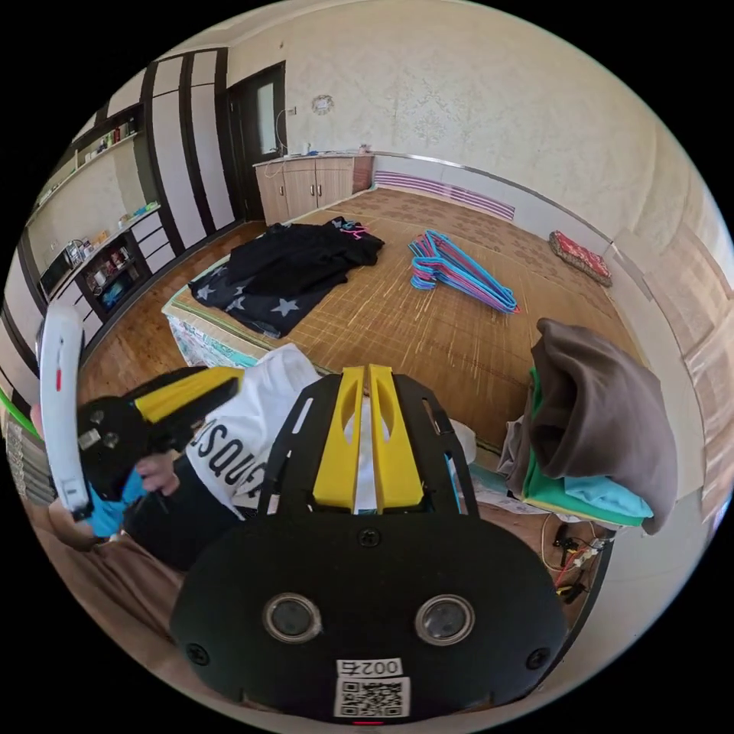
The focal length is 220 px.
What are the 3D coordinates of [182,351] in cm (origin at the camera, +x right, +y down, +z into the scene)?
(-88.3, -9.4, 78.2)

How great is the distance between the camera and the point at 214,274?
74.0 cm

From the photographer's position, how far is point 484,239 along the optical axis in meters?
1.14

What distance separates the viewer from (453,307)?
26.29 inches

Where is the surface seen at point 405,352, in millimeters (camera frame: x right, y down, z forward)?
(90, -47, 538)

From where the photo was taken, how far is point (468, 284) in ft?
2.16

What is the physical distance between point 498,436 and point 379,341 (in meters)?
0.37

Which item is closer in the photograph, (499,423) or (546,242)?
(499,423)

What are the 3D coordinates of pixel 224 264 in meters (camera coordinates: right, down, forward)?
(-0.670, -0.492, 0.787)

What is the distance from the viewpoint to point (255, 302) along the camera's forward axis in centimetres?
62.3

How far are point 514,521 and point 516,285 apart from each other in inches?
45.80

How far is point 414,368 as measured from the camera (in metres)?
0.51

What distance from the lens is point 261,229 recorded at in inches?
104.23

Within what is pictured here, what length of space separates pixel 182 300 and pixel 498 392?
114.4 cm

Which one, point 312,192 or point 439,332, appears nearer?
point 439,332

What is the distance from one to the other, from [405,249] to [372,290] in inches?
15.37

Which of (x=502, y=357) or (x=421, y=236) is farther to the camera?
(x=421, y=236)

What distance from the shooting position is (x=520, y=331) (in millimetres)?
638

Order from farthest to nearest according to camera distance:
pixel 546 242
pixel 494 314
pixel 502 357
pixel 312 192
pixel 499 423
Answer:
pixel 312 192, pixel 546 242, pixel 494 314, pixel 502 357, pixel 499 423

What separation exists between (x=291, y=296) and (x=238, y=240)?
299.4cm

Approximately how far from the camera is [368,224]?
3.570 ft

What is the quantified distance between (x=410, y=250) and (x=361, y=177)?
1.56 metres

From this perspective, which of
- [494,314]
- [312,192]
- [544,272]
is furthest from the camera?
[312,192]
